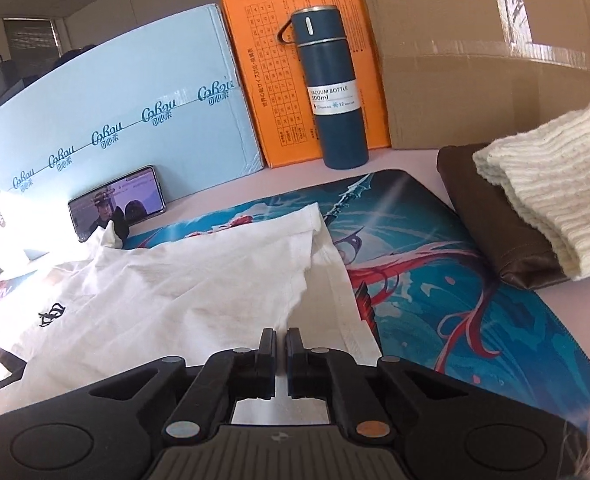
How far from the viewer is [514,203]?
0.214 m

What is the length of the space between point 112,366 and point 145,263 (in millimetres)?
128

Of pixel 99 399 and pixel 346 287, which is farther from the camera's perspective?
pixel 346 287

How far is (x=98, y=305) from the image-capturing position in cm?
25.8

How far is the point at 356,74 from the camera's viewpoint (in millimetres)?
418

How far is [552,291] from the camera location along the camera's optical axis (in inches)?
6.72

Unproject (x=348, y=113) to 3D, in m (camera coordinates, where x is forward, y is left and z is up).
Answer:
(0.389, -0.069, 0.162)

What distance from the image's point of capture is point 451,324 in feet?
0.576

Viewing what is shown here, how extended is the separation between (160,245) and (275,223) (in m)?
0.126

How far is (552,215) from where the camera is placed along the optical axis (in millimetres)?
165

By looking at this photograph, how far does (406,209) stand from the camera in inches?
11.90

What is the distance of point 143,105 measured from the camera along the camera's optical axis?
40.0cm

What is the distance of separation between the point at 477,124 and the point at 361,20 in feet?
0.713

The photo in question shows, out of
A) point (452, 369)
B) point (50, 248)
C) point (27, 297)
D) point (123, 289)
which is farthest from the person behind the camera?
point (50, 248)

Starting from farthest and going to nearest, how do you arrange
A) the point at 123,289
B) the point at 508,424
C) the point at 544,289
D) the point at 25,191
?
the point at 25,191, the point at 123,289, the point at 544,289, the point at 508,424

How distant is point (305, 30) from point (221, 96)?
158mm

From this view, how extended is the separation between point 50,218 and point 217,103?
33.6cm

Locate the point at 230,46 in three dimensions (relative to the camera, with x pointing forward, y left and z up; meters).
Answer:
(0.401, 0.088, 0.282)

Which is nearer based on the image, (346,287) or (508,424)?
(508,424)

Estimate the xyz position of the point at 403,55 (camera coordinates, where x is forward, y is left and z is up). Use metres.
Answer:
(0.366, -0.148, 0.248)

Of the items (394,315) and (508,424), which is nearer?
(508,424)

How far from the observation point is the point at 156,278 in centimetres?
27.1

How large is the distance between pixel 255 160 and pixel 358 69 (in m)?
0.210
